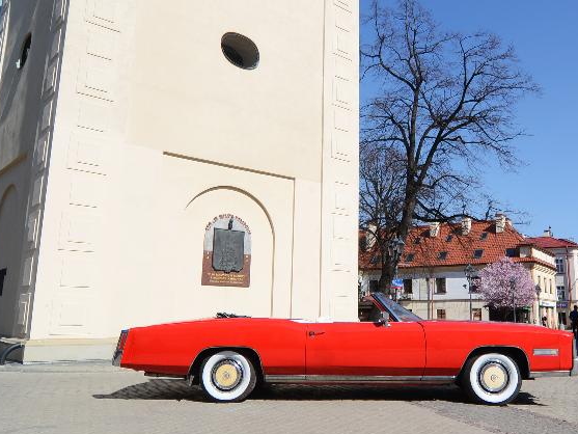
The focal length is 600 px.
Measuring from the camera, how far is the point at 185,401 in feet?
25.5

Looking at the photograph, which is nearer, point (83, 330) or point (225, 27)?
point (83, 330)

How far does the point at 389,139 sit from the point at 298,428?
17914mm

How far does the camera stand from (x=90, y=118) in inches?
491

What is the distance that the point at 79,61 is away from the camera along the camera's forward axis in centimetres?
1261

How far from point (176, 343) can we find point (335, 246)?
8.23 meters

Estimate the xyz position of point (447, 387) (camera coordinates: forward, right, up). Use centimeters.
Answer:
(922, 250, -269)

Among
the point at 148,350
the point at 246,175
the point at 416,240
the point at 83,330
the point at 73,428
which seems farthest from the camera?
the point at 416,240

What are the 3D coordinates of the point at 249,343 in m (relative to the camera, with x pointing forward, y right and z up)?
(7.53, -0.45, -1.53)

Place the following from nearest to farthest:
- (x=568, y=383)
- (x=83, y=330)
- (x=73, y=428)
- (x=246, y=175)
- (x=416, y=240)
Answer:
(x=73, y=428) → (x=568, y=383) → (x=83, y=330) → (x=246, y=175) → (x=416, y=240)

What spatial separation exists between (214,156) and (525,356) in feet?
28.7

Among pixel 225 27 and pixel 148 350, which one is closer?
pixel 148 350

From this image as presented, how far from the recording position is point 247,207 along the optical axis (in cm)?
1443

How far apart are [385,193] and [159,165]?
11.6m

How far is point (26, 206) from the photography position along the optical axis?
13.6 meters

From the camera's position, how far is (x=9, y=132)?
15771 millimetres

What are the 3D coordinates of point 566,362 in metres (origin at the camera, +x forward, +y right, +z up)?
(7.07, 3.44, -1.83)

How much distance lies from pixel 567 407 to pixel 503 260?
5162cm

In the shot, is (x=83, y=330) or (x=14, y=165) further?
(x=14, y=165)

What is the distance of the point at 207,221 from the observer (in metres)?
13.8

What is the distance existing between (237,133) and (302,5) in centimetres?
449

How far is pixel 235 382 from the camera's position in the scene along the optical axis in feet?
24.8

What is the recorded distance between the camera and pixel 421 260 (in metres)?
55.8
